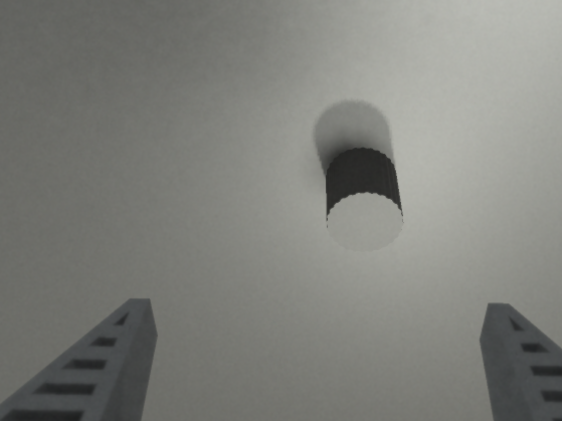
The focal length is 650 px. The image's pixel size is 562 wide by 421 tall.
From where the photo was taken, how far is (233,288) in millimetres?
315

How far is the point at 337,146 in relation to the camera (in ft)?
0.86

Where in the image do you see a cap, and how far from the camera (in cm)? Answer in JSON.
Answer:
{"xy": [363, 200], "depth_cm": 24.0}

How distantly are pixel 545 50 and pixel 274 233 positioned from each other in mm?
135

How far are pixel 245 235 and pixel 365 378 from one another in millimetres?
117

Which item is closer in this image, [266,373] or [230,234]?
[230,234]

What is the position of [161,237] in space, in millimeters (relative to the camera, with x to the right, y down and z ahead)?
(-54, 12, 297)

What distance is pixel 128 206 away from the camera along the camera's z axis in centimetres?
28.7

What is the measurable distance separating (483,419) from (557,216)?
0.15m

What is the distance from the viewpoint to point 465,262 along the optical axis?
0.976ft

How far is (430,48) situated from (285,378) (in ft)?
0.66

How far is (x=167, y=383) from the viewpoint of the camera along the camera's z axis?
0.36 meters

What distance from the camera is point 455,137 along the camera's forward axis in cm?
25.6

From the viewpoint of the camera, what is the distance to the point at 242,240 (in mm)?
296

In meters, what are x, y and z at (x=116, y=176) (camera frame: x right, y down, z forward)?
(-0.069, -0.014, 0.277)

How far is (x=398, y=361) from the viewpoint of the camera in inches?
13.50

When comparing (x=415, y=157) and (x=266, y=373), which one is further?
(x=266, y=373)

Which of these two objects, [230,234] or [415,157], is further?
[230,234]
